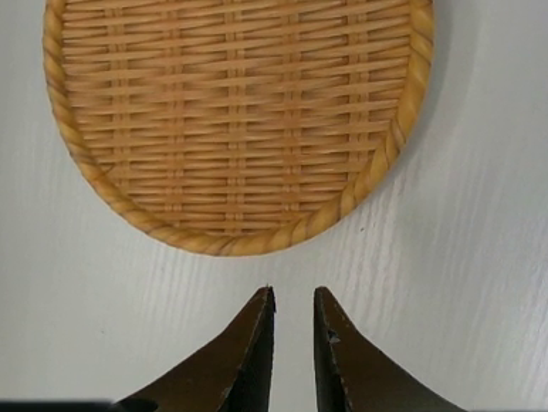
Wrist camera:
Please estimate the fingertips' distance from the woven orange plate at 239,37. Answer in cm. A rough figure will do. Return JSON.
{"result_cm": 14}

